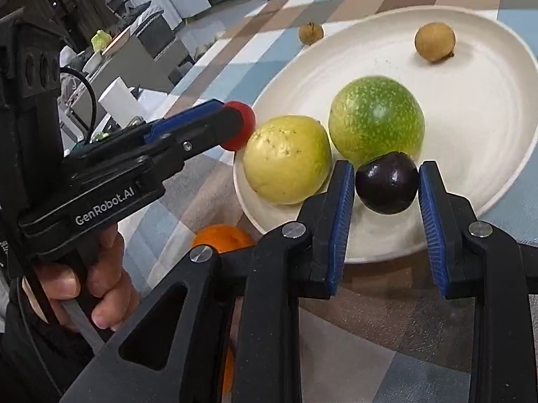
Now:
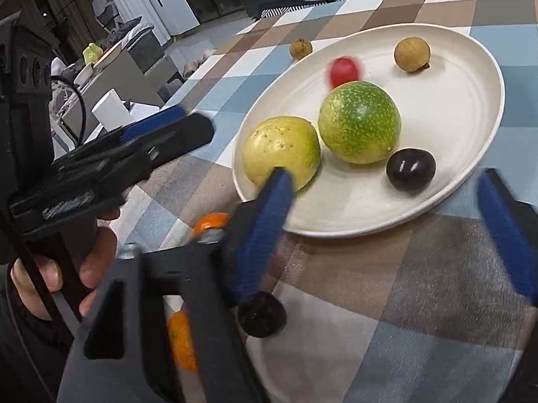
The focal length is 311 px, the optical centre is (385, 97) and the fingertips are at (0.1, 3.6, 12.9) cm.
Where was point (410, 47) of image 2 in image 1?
[432, 33]
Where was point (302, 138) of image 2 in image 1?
[310, 142]
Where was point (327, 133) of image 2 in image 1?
[339, 138]
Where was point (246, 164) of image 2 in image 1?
[247, 172]
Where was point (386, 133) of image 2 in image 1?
[409, 140]
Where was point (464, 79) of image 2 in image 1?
[494, 71]
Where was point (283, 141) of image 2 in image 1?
[288, 146]
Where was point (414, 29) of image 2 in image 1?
[436, 13]
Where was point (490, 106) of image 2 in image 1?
[526, 104]
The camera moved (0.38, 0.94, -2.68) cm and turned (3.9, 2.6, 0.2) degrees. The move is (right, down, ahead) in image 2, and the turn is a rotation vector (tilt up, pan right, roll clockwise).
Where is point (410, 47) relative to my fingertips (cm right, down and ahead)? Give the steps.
Same point in image 1: (432, 33)
Lens distortion: small
With the camera's turn undone = (432, 33) rotated by (-3.9, -2.6, -0.2) degrees = (417, 55)
Disparity in y = 55 - 47 = 8 px, too small to triangulate
Estimated depth: about 23.6 cm
Right of the camera = (x - centre x) * depth / focal length = (410 - 385) * 23.6 / 311 = 1.9 cm
Down from the camera = (y - centre y) * depth / focal length = (47 - 97) * 23.6 / 311 = -3.8 cm
From the fingertips = (right, down, depth) - fingertips = (1.9, -3.8, 23.6) - (0.1, 3.6, 12.9) = (1.8, -7.4, 10.7) cm
Between the fingers? no
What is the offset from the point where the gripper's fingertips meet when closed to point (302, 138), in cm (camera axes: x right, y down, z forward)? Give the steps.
Same point in image 1: (310, 142)
Lens distortion: small
With the camera's turn undone = (310, 142) rotated by (-3.9, -2.6, -0.2) degrees = (294, 165)
Disparity in y = 165 - 138 = 27 px
Pixels from centre = 165 - 97 = 68 px
Depth = (focal length * move down - pixels from centre * move ahead) / disparity = (311 * 0.94 - 68 * (-2.68)) / 27 = (292.34 - (-182.24)) / 27 = 474.58 / 27 = 17.6 cm
Right of the camera: about -4.9 cm
Down from the camera: about 2.4 cm
From the fingertips = (right, down, depth) - fingertips = (-4.9, 2.4, 17.6) - (0.1, 3.6, 12.9) = (-5.0, -1.2, 4.7) cm
Between the fingers? no
